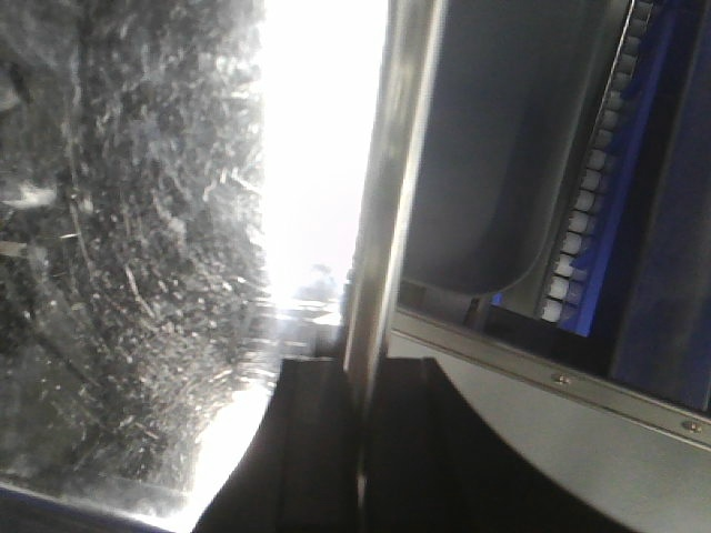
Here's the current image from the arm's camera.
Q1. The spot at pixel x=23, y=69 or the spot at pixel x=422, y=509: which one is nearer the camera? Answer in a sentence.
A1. The spot at pixel x=422, y=509 is closest.

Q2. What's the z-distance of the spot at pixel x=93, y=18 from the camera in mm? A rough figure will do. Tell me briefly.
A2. Around 155 mm.

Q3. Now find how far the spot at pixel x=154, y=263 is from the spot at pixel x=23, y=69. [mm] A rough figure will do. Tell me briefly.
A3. Roughly 68 mm.

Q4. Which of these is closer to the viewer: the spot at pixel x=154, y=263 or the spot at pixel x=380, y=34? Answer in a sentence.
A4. The closer one is the spot at pixel x=380, y=34.

